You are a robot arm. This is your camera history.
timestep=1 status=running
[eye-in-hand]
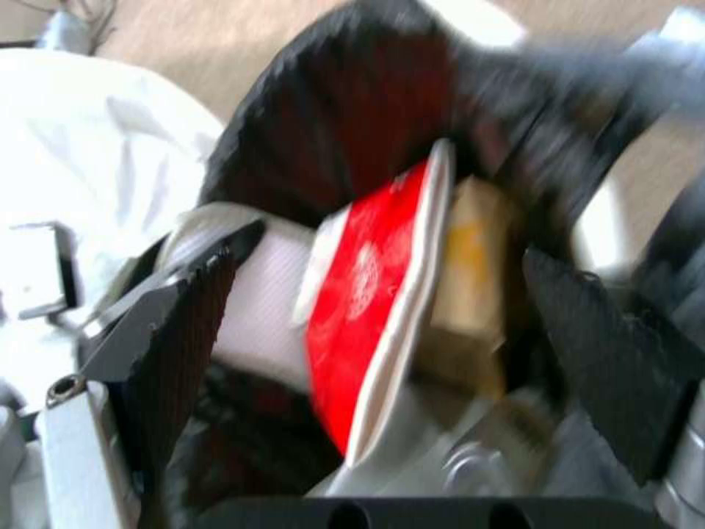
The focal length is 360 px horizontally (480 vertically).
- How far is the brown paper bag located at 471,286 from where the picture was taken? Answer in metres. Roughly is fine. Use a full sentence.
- From the lens, the brown paper bag located at 471,286 is about 0.29 m away.
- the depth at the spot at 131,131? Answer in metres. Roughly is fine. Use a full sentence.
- The z-distance from the camera to the spot at 131,131 is 0.43 m.
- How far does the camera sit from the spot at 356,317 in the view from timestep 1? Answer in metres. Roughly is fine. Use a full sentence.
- The distance between the lens and the spot at 356,317 in the view from timestep 1 is 0.29 m.
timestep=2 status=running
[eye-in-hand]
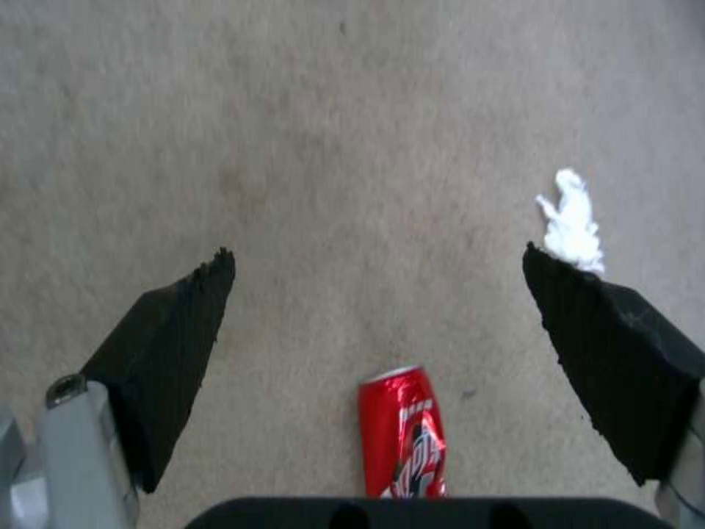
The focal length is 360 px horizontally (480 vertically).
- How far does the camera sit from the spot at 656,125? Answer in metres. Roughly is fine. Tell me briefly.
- The spot at 656,125 is at a depth of 0.68 m.
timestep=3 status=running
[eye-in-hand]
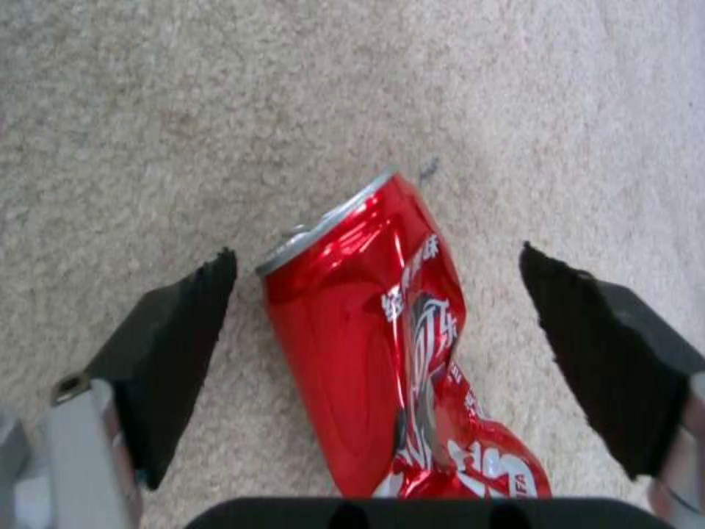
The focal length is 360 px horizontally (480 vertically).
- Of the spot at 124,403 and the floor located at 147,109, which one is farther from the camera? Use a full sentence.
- Measured from the camera, the farther of the floor located at 147,109 and the spot at 124,403 is the floor located at 147,109.
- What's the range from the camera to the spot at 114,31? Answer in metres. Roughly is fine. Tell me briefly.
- The depth of the spot at 114,31 is 0.11 m.
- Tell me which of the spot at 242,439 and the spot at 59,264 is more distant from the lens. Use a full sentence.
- Comparing the spot at 242,439 with the spot at 59,264, the object at greater depth is the spot at 242,439.
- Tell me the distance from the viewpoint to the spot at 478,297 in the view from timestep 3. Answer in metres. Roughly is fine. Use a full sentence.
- Relative to the camera, the spot at 478,297 in the view from timestep 3 sits at a depth of 0.20 m.
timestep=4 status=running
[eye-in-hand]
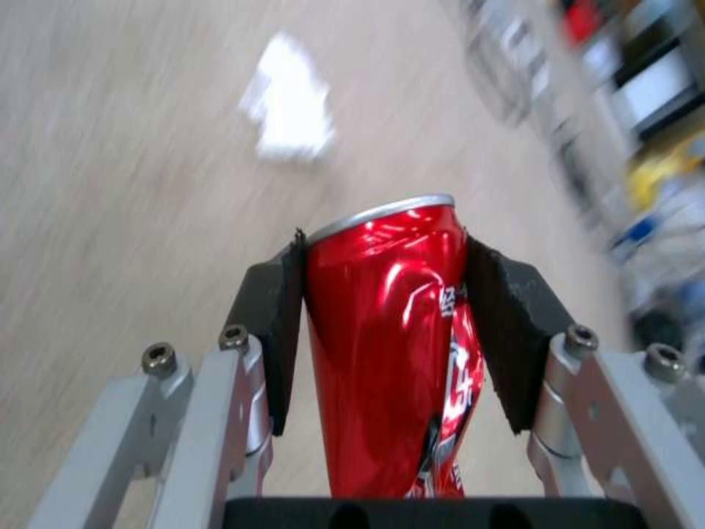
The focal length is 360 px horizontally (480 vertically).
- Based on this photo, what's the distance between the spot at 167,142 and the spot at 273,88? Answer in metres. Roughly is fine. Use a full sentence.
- The spot at 273,88 lies at a distance from the spot at 167,142 of about 0.13 m.
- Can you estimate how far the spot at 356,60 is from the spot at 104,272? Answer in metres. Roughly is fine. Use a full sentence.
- The spot at 104,272 and the spot at 356,60 are 0.37 m apart.
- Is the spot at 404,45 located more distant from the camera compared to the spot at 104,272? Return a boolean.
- True
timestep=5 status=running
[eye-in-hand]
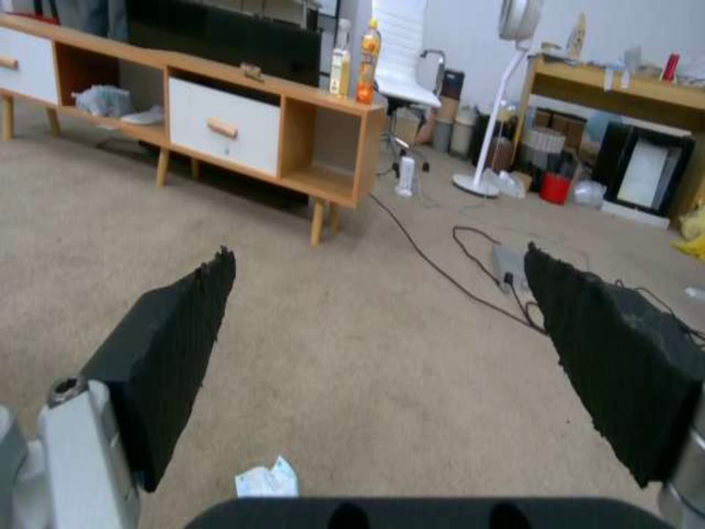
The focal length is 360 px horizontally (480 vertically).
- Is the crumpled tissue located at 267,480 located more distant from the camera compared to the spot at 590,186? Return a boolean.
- False
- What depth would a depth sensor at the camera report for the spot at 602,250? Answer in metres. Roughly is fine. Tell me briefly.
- The depth of the spot at 602,250 is 1.97 m.
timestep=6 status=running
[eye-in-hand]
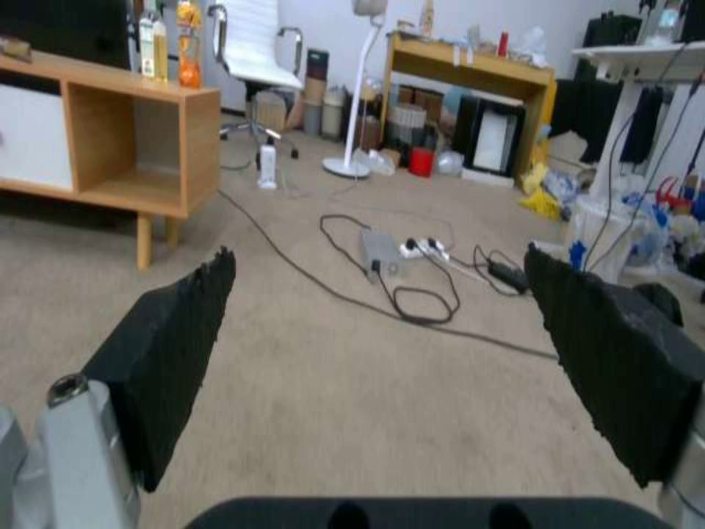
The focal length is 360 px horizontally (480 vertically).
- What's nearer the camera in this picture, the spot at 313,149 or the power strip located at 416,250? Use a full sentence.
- Between the spot at 313,149 and the power strip located at 416,250, the one that comes first in depth is the power strip located at 416,250.
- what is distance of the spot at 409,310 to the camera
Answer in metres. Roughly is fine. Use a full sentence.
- Seen from the camera, the spot at 409,310 lies at a depth of 1.12 m.
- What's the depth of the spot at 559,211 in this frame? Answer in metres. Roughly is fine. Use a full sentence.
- From where the picture was taken, the spot at 559,211 is about 2.49 m away.
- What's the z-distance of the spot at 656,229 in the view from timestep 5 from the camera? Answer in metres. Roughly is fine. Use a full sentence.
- The photo places the spot at 656,229 in the view from timestep 5 at a depth of 2.67 m.
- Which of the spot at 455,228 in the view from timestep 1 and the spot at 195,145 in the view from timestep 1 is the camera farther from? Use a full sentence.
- When the spot at 455,228 in the view from timestep 1 and the spot at 195,145 in the view from timestep 1 are compared by camera distance, the farther is the spot at 195,145 in the view from timestep 1.
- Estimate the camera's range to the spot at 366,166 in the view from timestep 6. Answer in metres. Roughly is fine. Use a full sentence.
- From where the picture was taken, the spot at 366,166 in the view from timestep 6 is about 2.51 m away.
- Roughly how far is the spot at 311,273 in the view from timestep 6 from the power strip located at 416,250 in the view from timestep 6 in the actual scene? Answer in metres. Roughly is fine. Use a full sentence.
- Taking depth into account, the spot at 311,273 in the view from timestep 6 and the power strip located at 416,250 in the view from timestep 6 are 0.46 m apart.
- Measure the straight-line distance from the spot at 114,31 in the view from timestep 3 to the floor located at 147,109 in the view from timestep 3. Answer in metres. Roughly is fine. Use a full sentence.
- The Euclidean distance from the spot at 114,31 in the view from timestep 3 to the floor located at 147,109 in the view from timestep 3 measures 0.02 m.
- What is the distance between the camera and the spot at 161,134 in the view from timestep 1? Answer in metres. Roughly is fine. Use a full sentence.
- The spot at 161,134 in the view from timestep 1 sits 0.45 m from the camera.
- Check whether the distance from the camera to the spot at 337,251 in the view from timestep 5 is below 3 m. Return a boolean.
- True
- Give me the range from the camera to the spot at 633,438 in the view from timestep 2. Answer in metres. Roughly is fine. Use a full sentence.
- The z-distance from the camera to the spot at 633,438 in the view from timestep 2 is 0.08 m.
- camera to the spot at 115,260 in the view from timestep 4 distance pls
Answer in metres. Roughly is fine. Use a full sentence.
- The depth of the spot at 115,260 in the view from timestep 4 is 0.24 m.
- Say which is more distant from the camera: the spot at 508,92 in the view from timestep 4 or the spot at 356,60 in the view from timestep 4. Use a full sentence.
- Ranking the spot at 508,92 in the view from timestep 4 and the spot at 356,60 in the view from timestep 4 by depth, the farther comes out as the spot at 508,92 in the view from timestep 4.
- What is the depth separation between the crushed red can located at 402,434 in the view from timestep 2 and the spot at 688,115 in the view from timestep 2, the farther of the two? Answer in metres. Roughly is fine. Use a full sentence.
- The depth of the spot at 688,115 in the view from timestep 2 exceeds that of the crushed red can located at 402,434 in the view from timestep 2 by 0.51 m.
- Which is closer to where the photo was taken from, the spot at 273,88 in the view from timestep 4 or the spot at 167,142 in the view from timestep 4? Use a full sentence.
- In the comparison between the spot at 273,88 in the view from timestep 4 and the spot at 167,142 in the view from timestep 4, the closer to the camera is the spot at 167,142 in the view from timestep 4.
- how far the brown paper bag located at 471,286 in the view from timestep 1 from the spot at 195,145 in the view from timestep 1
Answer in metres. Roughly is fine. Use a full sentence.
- From the brown paper bag located at 471,286 in the view from timestep 1 to the spot at 195,145 in the view from timestep 1 it is 0.38 m.
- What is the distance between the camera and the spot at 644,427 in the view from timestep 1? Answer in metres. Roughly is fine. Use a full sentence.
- Seen from the camera, the spot at 644,427 in the view from timestep 1 lies at a depth of 0.08 m.
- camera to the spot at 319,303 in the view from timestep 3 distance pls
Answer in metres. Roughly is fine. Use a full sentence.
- The distance between the lens and the spot at 319,303 in the view from timestep 3 is 0.11 m.
